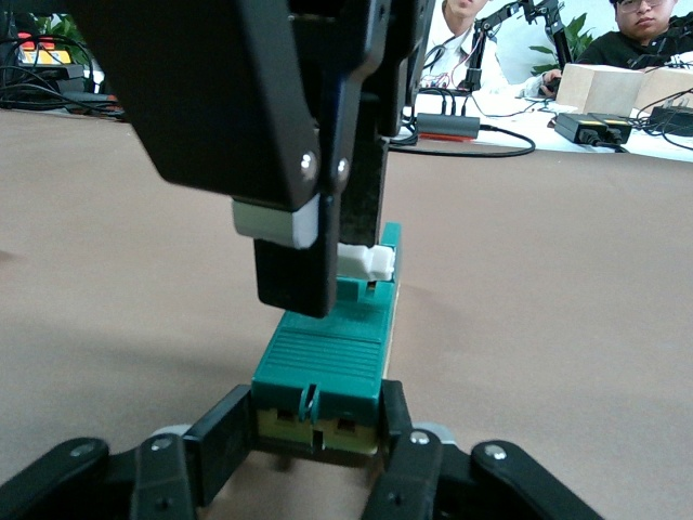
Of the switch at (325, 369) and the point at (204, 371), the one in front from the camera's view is the switch at (325, 369).
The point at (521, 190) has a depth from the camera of 414 mm.
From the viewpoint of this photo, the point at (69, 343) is 194 mm away.
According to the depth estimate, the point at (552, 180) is 447 mm from the camera.
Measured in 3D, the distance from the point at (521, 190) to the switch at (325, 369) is 342 mm.
